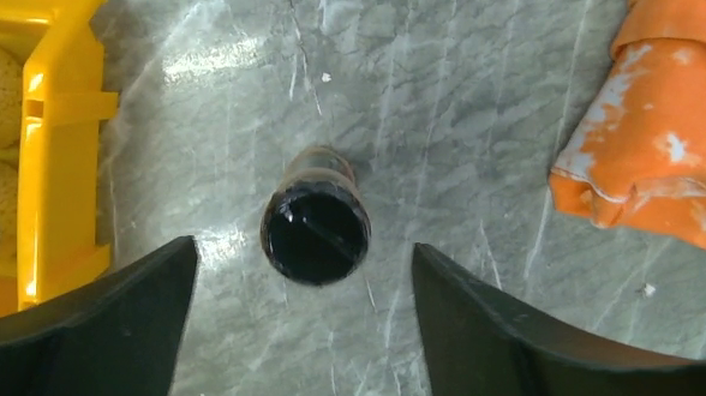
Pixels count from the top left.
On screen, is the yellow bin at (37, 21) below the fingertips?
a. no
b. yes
a
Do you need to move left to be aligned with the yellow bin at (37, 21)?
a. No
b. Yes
b
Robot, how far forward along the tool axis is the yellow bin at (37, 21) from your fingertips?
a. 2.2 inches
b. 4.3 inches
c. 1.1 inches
b
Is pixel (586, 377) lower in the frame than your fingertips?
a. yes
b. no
a
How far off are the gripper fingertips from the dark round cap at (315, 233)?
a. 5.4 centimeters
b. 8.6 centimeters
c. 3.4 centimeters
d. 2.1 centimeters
d
